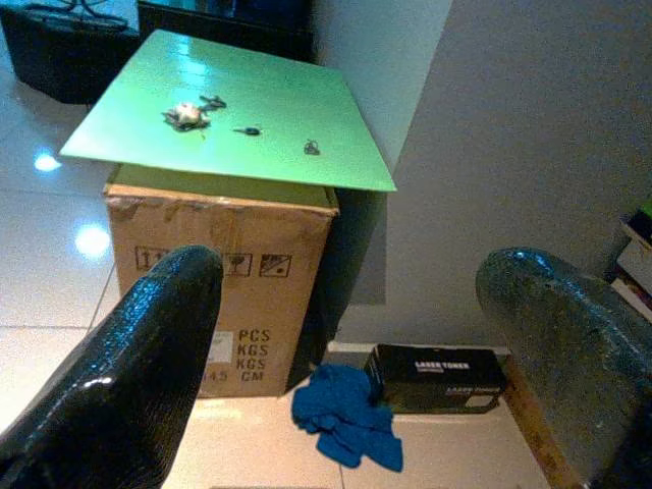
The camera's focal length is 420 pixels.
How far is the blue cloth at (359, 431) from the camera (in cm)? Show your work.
Real span ≈ 25.2 cm
Opposite edges: (311, 376), (393, 470)
Apparent span = √((393 − 311)² + (470 − 376)²) = 125 px
Distance = focal length × real span ÷ apparent span = 420 × 25.2 ÷ 125 = 84.7 cm
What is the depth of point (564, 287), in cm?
7.6
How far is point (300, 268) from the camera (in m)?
0.662
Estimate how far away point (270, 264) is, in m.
0.643
